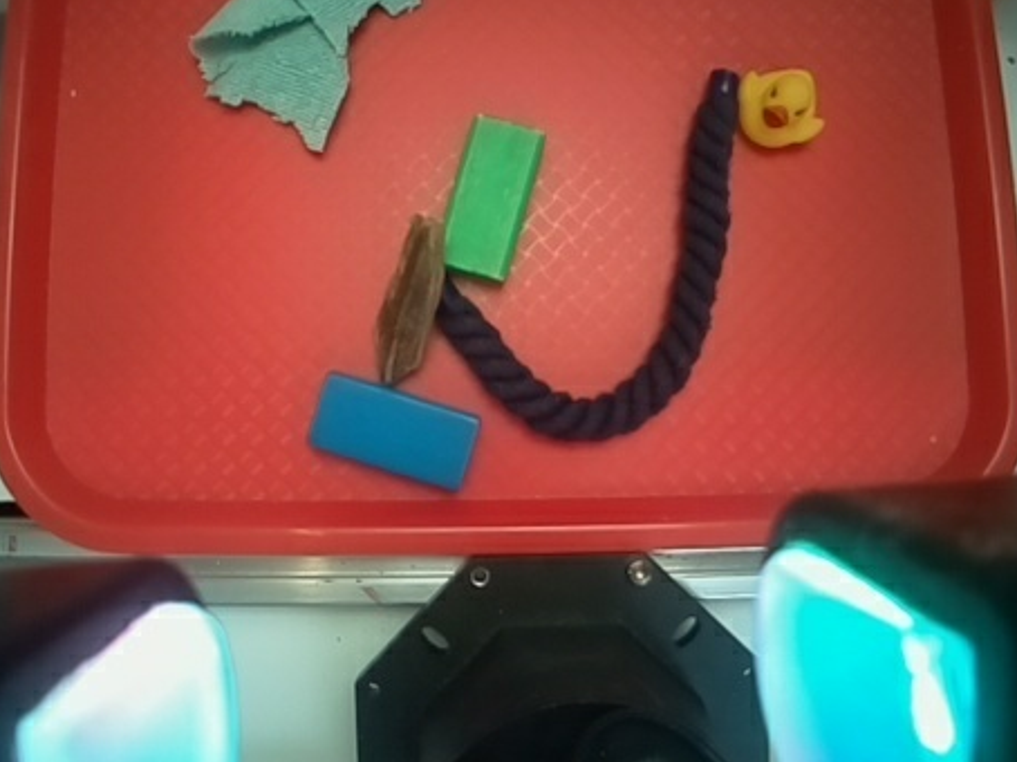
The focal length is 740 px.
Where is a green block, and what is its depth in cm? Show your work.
Pixel: (493, 196)
Edges: (468, 274), (513, 123)
Apparent size = sqrt((513 - 468)^2 + (274 - 123)^2) = 158 px
Actual size: about 6.2 cm
Depth = focal length * actual size / apparent size = 740 * 6.2 / 158 = 29.0 cm
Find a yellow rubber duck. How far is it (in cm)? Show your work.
Pixel: (782, 106)
Edges: (781, 70), (781, 149)
Apparent size = 149 - 70 = 79 px
Actual size: about 3.0 cm
Depth = focal length * actual size / apparent size = 740 * 3.0 / 79 = 28.1 cm
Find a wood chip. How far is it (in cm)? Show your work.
Pixel: (408, 299)
Edges: (387, 385), (436, 219)
Apparent size = sqrt((436 - 387)^2 + (385 - 219)^2) = 173 px
Actual size: about 6.6 cm
Depth = focal length * actual size / apparent size = 740 * 6.6 / 173 = 28.2 cm
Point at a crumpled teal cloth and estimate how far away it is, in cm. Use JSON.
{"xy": [314, 3], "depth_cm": 29.0}
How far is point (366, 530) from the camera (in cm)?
27.6
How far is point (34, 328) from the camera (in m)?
0.287
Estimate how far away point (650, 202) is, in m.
0.298
